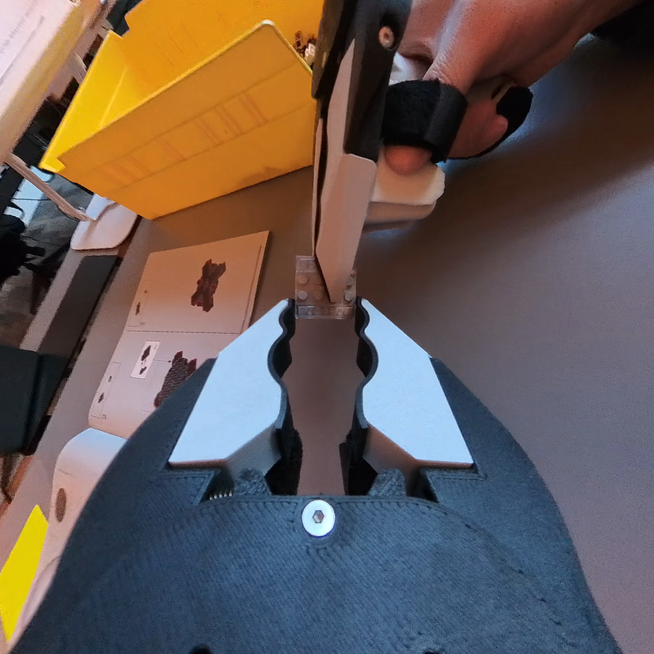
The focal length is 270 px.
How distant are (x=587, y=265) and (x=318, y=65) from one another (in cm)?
17.2

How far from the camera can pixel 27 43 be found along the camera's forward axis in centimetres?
26.7

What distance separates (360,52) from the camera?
96mm

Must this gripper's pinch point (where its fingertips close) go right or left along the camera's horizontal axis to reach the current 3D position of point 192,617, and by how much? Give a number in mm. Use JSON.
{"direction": "left", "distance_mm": 19}

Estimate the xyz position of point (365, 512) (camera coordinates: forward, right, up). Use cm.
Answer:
(5.1, 0.7, -3.4)

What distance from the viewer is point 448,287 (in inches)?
6.56

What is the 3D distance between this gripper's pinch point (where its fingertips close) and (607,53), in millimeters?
232

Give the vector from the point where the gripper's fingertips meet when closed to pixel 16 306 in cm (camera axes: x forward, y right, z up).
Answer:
(227.7, -274.5, 17.1)

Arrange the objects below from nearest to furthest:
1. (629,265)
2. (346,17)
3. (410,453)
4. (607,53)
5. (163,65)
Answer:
1. (410,453)
2. (346,17)
3. (629,265)
4. (607,53)
5. (163,65)

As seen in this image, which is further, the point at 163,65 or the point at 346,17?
the point at 163,65

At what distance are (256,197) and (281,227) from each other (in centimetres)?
5.9

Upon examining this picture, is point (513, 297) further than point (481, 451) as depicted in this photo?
Yes

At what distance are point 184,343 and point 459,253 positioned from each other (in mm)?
235

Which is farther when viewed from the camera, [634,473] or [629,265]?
[629,265]

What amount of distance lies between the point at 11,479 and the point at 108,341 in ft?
0.613

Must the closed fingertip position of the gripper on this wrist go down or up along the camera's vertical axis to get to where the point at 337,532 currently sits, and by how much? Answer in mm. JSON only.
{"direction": "down", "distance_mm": 51}

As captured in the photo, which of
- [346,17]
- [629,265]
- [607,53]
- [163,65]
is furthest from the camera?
[163,65]

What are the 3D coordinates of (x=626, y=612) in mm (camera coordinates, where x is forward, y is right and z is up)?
(101, 110, -105)

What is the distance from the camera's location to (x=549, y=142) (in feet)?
0.548

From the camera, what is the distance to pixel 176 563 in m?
0.045

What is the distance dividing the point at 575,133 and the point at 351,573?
9.50 inches

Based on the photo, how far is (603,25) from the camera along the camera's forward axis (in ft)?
0.488

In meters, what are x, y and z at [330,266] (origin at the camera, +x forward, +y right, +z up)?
(0.133, 0.002, 0.029)

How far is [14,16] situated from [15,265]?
90.10 inches

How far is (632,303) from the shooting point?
128 mm

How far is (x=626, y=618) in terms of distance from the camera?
0.330 feet

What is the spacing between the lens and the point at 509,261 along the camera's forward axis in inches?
6.14
